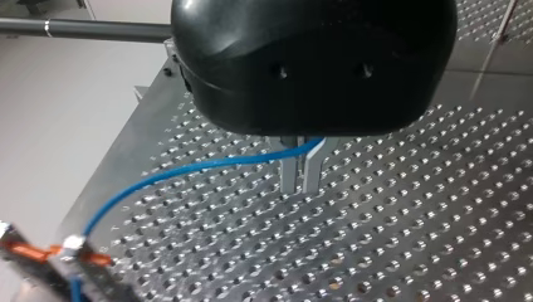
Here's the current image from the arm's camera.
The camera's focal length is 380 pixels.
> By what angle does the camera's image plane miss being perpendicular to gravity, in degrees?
44
